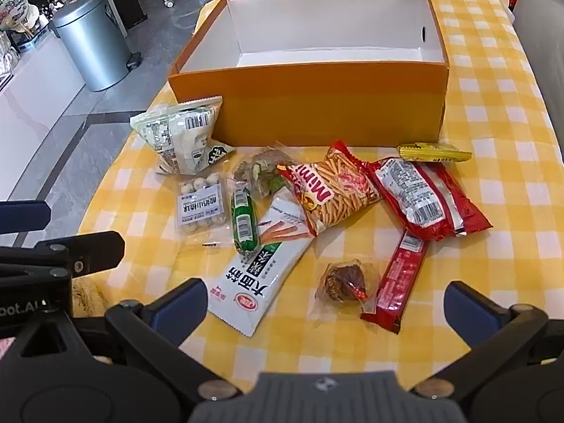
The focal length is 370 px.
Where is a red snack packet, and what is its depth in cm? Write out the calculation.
Location: (402, 271)
Endpoints: (378, 325), (422, 240)
Apparent size = √((422 - 378)² + (325 - 240)²) = 96 px
Physical size ≈ 8.5 cm
Depth = focal length · physical size / apparent size = 370 · 8.5 / 96 = 32.8 cm
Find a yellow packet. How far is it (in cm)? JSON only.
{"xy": [421, 151], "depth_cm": 34.4}
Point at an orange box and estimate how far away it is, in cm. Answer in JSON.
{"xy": [314, 64], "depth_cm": 33.5}
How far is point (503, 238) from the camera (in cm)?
33.6
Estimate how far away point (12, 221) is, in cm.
15.1
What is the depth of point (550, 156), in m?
0.387
